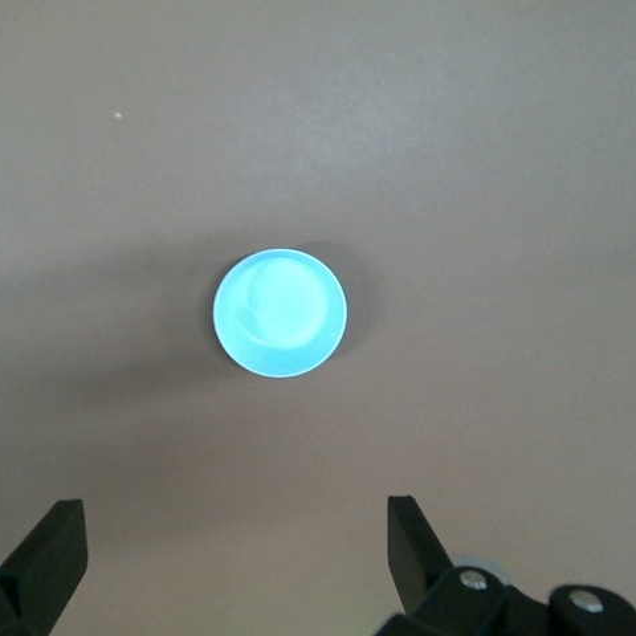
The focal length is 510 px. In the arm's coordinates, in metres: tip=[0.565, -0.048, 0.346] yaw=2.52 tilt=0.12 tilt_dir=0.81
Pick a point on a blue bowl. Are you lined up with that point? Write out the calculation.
Blue bowl: pixel (281, 305)
Where the gripper would land: (262, 297)
Gap right in the image ≈ 0.019 m
Gap up in the image ≈ -0.007 m
Image right, in the arm's axes = (cos(yaw), sin(yaw)) = (cos(2.52), sin(2.52)) = (-0.813, 0.582)
Image up, in the arm's axes = (-sin(yaw), cos(yaw)) = (-0.582, -0.813)
Move = gap right × image right + gap up × image up = 0.019 × (-0.813, 0.582) + (-0.007) × (-0.582, -0.813) = (-0.011, 0.017) m
Goal = tip + move = (0.565, -0.048) + (-0.011, 0.017) = (0.554, -0.031) m
Length of the move = √((-0.011)² + 0.017²) = 0.02025 m
Lined up (within 0.02 m)? 0.02025 ≥ 0.02, so no
